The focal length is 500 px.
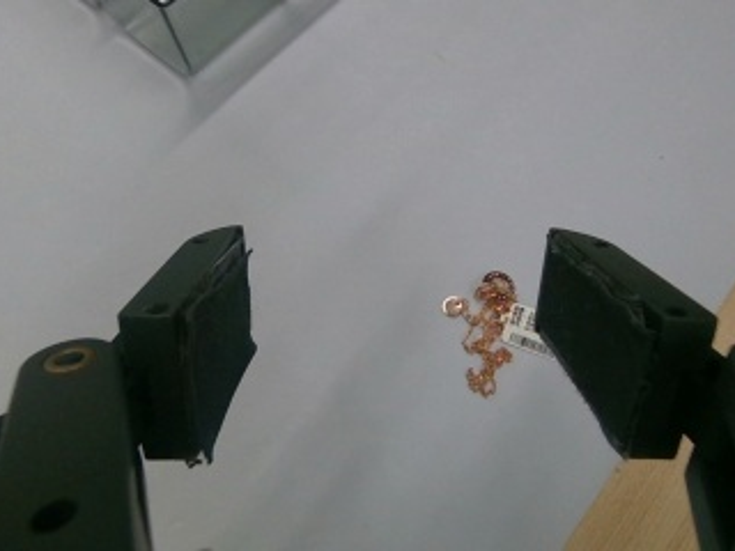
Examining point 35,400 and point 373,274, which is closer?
point 35,400

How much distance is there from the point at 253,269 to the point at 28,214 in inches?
3.75

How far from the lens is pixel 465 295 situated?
190 millimetres

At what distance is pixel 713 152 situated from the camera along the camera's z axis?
0.213 metres

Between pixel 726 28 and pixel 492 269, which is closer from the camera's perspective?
pixel 492 269

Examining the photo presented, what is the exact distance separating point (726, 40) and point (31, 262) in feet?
1.050

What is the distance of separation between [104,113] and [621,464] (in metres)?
0.246

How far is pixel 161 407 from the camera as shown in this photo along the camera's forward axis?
76 millimetres

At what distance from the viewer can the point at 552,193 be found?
0.674 feet

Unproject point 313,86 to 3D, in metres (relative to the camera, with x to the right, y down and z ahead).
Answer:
(-0.024, -0.084, 0.221)

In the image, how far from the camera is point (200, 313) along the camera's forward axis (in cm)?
8.0

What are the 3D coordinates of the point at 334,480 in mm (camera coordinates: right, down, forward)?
(-11, 70, 168)

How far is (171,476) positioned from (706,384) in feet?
0.521

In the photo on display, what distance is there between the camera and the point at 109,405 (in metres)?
0.064

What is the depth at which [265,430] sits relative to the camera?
0.173 m

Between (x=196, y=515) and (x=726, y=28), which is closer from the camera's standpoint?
(x=196, y=515)

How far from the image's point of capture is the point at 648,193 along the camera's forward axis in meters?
0.206
